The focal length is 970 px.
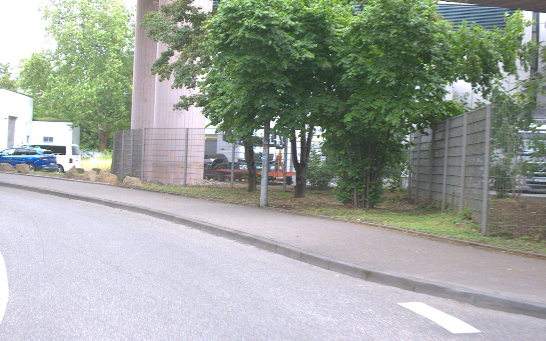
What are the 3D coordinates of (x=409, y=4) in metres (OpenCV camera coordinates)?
(2.81, -3.30, 19.88)

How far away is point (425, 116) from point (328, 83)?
10.1ft

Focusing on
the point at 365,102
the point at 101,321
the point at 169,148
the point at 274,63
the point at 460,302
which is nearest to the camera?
the point at 101,321

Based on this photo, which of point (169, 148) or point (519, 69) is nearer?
point (519, 69)

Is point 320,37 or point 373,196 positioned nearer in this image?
point 320,37

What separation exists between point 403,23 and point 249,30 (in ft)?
10.4

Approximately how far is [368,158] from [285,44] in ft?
15.0

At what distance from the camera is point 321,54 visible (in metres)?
21.6

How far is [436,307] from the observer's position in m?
9.50

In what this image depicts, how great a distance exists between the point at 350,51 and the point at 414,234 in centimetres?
532

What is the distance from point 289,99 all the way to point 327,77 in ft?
3.43

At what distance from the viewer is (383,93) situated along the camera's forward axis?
67.9 ft

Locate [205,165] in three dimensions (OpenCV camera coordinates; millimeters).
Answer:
(-2498, -60, 37112)

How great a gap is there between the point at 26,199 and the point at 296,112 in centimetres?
935

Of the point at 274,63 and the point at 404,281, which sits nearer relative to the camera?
the point at 404,281

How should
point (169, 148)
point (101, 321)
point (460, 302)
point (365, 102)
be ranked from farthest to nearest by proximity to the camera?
point (169, 148) → point (365, 102) → point (460, 302) → point (101, 321)

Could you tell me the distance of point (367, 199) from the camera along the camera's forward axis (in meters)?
23.5

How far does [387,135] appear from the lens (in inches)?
889

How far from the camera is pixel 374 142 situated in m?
23.7

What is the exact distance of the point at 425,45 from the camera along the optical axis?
22.9 meters

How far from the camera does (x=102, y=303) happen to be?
980 centimetres

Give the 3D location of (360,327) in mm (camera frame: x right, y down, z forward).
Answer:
(780, 1398, 8545)

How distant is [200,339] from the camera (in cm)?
797
